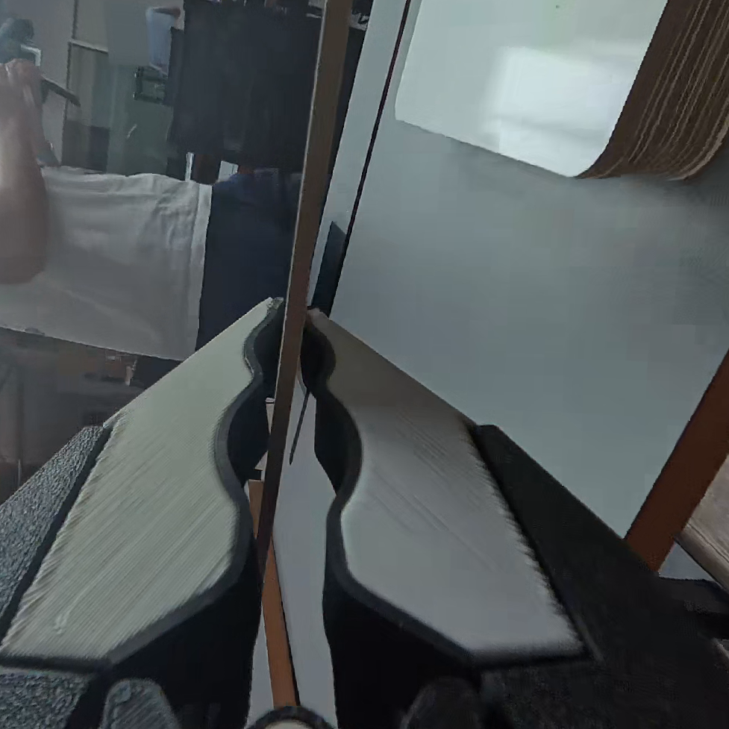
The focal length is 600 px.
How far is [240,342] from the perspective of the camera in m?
0.114

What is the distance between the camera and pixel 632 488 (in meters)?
0.315

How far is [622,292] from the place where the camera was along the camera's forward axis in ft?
1.116

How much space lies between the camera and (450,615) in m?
0.069

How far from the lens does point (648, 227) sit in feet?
1.082

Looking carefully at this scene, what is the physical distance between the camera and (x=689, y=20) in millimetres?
271

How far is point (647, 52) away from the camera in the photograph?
0.271m

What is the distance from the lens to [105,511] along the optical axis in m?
0.076

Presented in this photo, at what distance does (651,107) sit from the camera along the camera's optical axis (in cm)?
28.3

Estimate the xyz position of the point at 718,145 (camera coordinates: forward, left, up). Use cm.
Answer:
(29.4, -15.6, 9.8)

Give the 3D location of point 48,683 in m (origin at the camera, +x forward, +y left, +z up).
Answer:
(0.057, 0.032, -0.033)
